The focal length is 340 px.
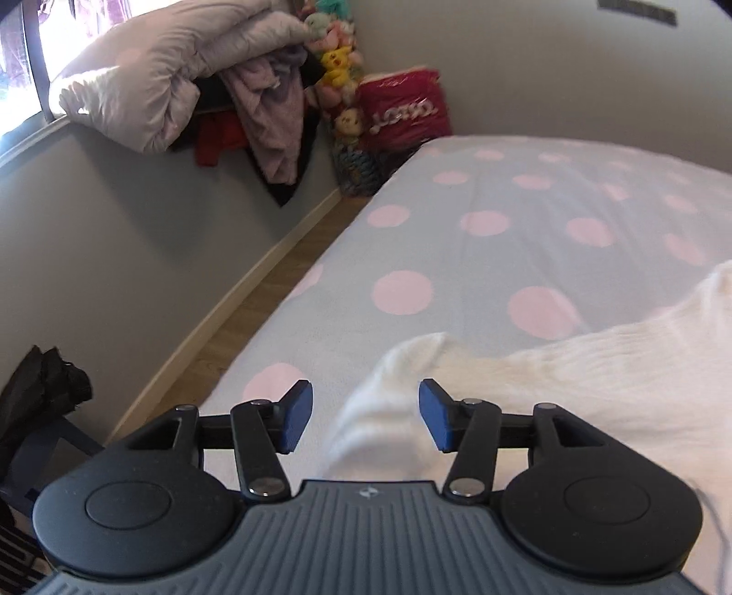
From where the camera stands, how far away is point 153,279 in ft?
3.115

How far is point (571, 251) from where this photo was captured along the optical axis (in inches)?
14.48

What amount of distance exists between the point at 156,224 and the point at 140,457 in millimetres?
1113

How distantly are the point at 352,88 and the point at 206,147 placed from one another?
80.9 cm

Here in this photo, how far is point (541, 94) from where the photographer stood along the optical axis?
119.6cm

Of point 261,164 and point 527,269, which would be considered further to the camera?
point 261,164

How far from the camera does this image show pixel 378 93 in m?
1.284

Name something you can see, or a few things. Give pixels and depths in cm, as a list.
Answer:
- polka-dot bed (503, 238): 41.8 cm
- rolled duvet (160, 83): 57.8 cm
- white crinkled garment (572, 389): 23.8 cm
- red bag (403, 110): 131.5 cm

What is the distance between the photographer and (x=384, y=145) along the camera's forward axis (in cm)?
144.4

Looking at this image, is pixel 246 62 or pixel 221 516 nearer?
pixel 221 516

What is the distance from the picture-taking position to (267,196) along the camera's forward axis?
1.378 meters

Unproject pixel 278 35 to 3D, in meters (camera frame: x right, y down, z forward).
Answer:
(-0.295, -0.897, 0.836)

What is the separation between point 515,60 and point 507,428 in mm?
1688

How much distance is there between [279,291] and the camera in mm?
1314

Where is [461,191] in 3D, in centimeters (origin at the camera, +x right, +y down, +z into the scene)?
(16.4, -19.7, 55.1)

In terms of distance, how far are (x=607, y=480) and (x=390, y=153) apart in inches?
62.79

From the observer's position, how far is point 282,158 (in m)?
1.129

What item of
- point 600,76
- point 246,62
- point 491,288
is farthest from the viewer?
point 600,76
